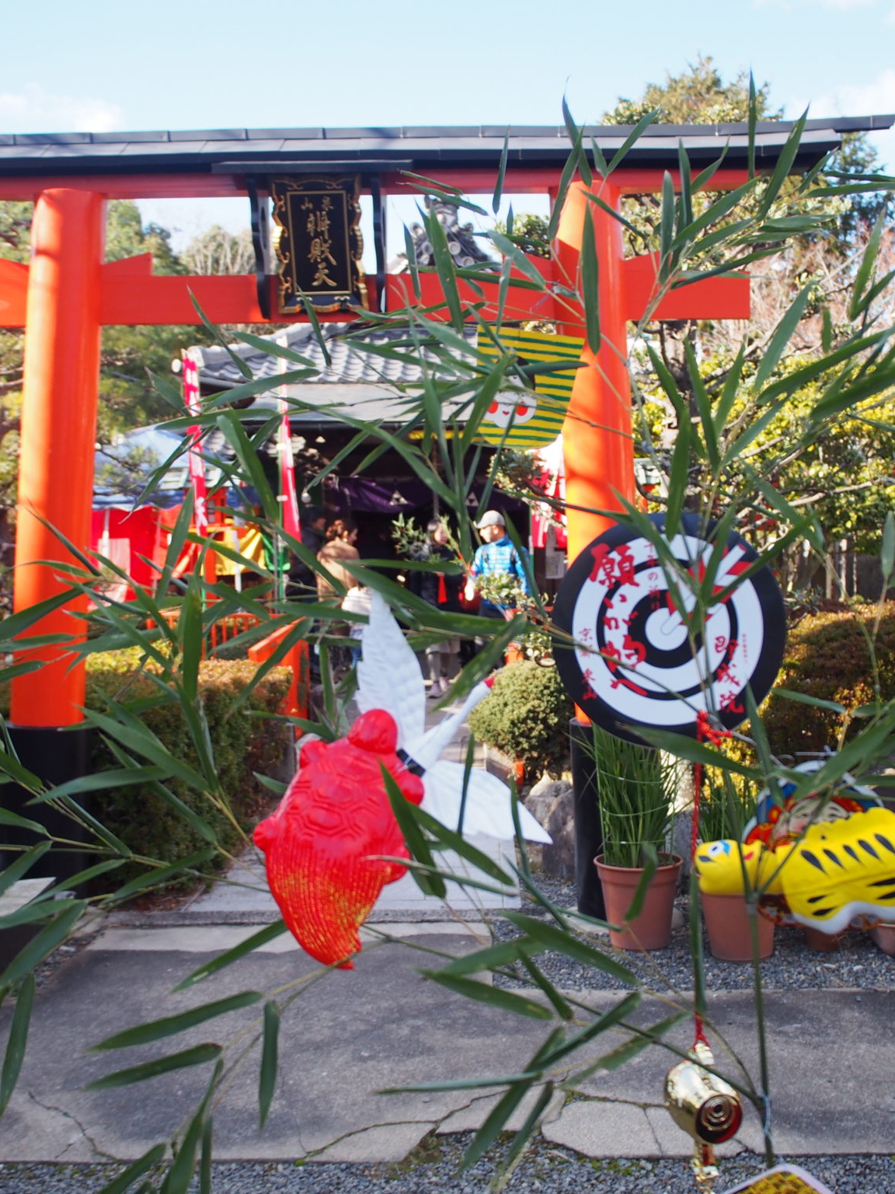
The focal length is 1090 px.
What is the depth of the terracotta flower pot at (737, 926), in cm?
420.3
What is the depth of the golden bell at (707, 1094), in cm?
146.8
